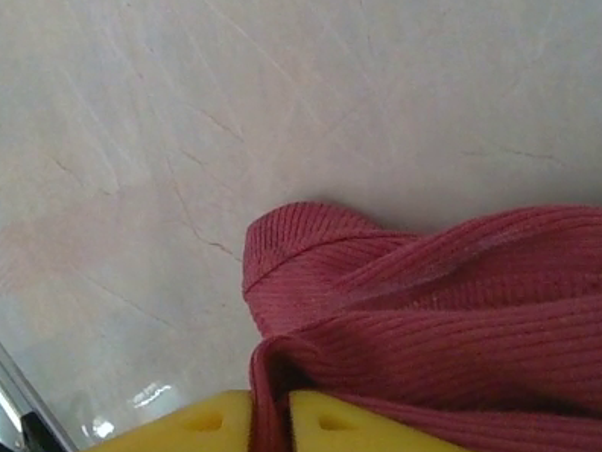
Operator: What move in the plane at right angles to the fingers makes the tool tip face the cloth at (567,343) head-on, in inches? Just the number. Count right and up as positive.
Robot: 1.6, 0.8
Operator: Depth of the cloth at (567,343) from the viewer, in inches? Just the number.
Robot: 3.2
